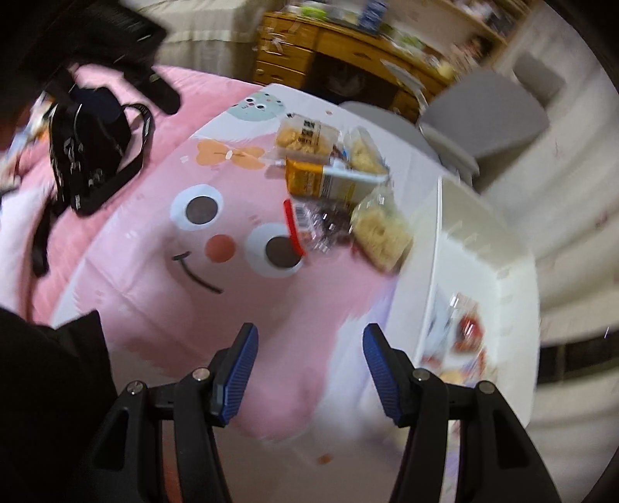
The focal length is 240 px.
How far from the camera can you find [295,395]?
0.209 metres

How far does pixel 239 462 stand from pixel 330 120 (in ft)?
1.757

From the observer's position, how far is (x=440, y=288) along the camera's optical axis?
0.981 feet

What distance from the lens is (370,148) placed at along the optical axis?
0.956 feet

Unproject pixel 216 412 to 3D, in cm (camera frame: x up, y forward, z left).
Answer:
(-4.8, 6.2, 3.1)

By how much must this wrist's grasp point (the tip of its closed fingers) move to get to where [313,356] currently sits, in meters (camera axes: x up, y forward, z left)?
(-0.054, 0.099, -0.002)

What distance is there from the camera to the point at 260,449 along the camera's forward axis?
179mm

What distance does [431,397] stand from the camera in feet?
0.207

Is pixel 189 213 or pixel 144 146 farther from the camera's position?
pixel 144 146

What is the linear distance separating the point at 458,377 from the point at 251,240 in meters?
0.288

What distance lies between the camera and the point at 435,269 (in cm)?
19.5

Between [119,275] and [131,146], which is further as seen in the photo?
[131,146]

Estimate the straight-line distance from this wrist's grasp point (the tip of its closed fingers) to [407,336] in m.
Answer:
0.102

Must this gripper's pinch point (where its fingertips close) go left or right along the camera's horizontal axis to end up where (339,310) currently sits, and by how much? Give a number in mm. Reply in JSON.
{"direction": "right", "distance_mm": 31}

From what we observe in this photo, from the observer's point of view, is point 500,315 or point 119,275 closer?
point 119,275

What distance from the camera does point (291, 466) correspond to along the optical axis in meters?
0.177

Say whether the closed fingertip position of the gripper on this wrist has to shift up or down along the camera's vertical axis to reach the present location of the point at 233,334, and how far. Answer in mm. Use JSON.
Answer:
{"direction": "down", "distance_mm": 30}

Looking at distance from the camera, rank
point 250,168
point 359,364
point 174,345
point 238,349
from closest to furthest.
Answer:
point 238,349
point 174,345
point 359,364
point 250,168

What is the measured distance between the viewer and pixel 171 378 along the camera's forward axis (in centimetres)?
18.5

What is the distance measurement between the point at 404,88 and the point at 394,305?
1.159 metres

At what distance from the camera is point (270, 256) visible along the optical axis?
0.258 meters

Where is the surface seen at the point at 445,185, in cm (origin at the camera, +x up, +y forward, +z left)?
(11.3, 27.6, -18.6)

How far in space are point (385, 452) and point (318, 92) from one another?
176.9 cm

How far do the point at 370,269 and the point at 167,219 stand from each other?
25.5 cm

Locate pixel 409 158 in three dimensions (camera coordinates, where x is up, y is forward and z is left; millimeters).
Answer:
(213, 406, -195)

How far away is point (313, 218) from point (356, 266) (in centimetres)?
7.9

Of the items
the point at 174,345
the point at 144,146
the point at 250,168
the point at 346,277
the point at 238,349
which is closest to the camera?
the point at 238,349
